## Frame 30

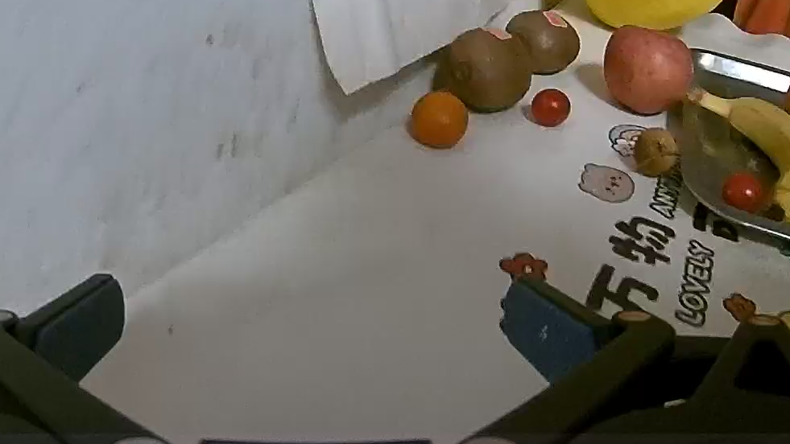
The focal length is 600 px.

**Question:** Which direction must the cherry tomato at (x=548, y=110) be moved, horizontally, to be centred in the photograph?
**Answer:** left

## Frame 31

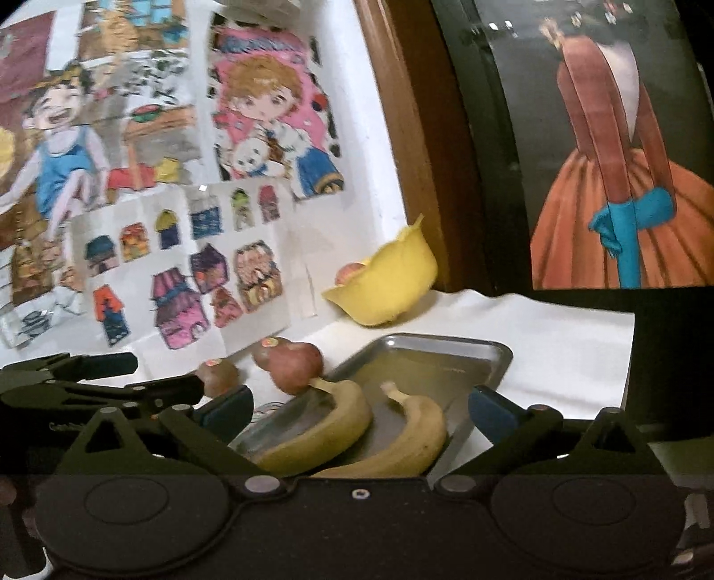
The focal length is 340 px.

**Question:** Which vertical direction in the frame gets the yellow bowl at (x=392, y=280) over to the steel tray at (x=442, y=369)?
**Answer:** down

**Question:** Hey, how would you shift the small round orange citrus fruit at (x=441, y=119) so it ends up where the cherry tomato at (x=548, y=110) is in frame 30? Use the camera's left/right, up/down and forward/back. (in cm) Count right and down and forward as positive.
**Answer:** (+7.8, -0.8, +3.0)

